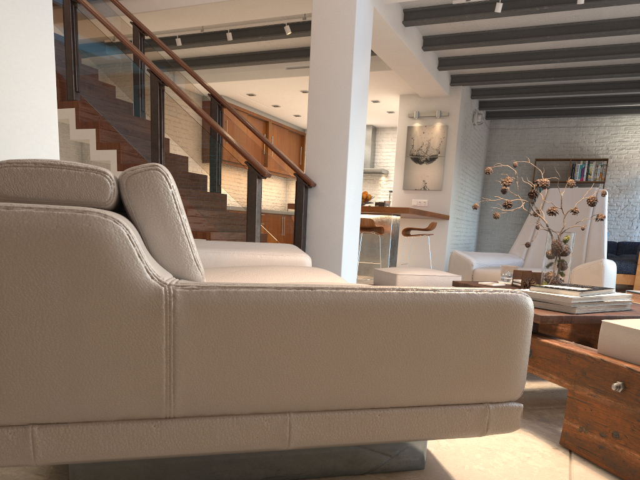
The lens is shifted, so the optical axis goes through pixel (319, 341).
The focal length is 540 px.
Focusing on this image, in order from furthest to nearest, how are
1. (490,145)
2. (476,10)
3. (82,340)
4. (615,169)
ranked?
(490,145), (615,169), (476,10), (82,340)

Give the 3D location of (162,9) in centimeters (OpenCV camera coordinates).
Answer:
(-171, -363, 594)

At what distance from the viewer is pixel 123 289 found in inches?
36.8

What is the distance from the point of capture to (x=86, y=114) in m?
5.21

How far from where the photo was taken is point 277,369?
1.04 m

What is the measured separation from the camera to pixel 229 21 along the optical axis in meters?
6.19

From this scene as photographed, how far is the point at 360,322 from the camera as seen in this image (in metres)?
1.07

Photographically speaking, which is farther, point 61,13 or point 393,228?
point 393,228

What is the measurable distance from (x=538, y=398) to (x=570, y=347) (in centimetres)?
56

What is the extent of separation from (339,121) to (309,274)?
3.30m

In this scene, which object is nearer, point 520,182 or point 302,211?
point 302,211

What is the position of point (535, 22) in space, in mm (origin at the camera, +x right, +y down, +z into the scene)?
(2467, -3649, 6224)

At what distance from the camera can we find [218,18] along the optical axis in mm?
6114

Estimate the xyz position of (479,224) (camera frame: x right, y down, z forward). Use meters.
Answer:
(3.49, -2.57, 11.92)

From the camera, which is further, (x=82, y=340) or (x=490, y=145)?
(x=490, y=145)

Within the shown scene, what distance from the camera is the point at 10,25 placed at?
6.69ft

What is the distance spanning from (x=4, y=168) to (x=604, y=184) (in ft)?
38.0

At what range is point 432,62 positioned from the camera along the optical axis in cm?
745

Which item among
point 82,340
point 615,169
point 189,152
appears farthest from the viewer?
point 615,169

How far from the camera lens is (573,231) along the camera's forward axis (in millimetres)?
3829

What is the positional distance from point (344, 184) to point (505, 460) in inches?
162

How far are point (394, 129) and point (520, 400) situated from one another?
10.8 m

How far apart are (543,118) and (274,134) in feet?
18.1
